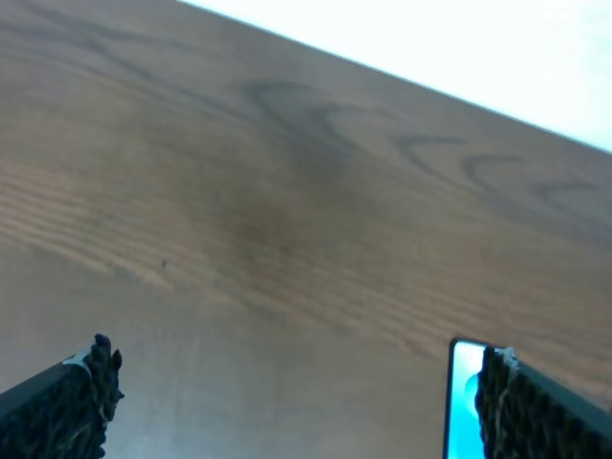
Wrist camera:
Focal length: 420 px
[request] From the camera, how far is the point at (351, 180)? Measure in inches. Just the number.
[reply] 19.1
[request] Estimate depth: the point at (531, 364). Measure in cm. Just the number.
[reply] 45.9
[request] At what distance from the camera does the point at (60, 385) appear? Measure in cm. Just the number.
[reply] 8.0
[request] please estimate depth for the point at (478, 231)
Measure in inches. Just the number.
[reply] 19.8
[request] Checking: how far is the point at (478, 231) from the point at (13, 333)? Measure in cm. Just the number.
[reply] 49.6
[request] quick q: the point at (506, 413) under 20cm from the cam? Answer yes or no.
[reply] yes
